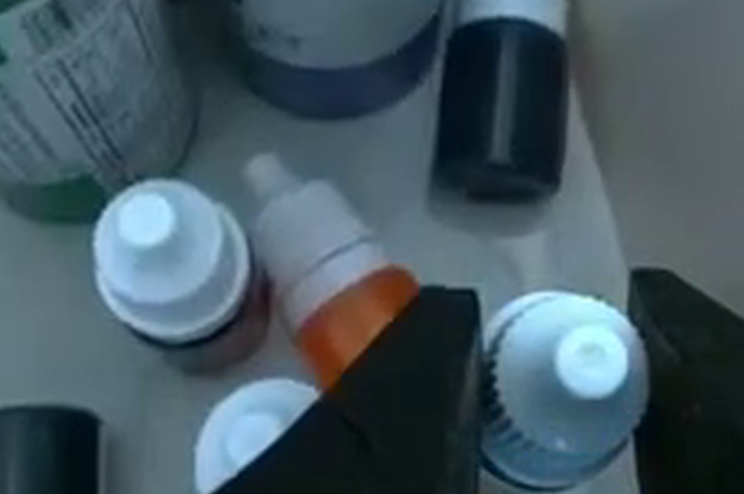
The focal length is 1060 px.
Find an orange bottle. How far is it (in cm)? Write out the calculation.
Location: (339, 287)
Edge pixels: (274, 288), (357, 215)
Span in pixels = sqrt((357 - 274)^2 + (288 - 215)^2) = 111 px
Actual span: about 1.5 cm
Distance = focal length * actual span / span in pixels = 1060 * 1.5 / 111 = 14.3 cm
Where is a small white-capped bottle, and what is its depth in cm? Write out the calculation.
Location: (173, 271)
Edge pixels: (131, 328), (237, 222)
Span in pixels = sqrt((237 - 131)^2 + (328 - 222)^2) = 150 px
Actual span: about 1.8 cm
Distance = focal length * actual span / span in pixels = 1060 * 1.8 / 150 = 12.7 cm
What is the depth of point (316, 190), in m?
0.149
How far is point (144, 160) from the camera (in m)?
0.147
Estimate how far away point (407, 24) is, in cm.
14.7
